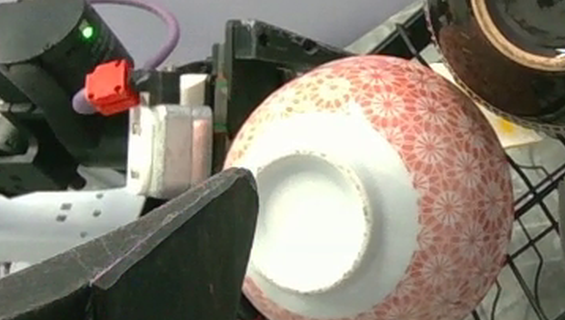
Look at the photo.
Can you tell if pixel 52,237 is closer to the camera than pixel 316,292? Yes or no?
no
How far back from the lens is pixel 150,281? Roughly is fine. Tell me briefly.
The depth is 103 millimeters.
How much greater is the camera distance to pixel 295,297 than to pixel 163,298? Roughly is fine. Tell me briefly.
About 134 millimeters.
From the camera's point of view, which is nearer: pixel 347,199 or pixel 18,78? Tell me briefly.
That would be pixel 347,199.
I want to know how far pixel 316,292 is from pixel 52,237. Roughly is fine. Tell me briefly.
It's about 272 millimeters.
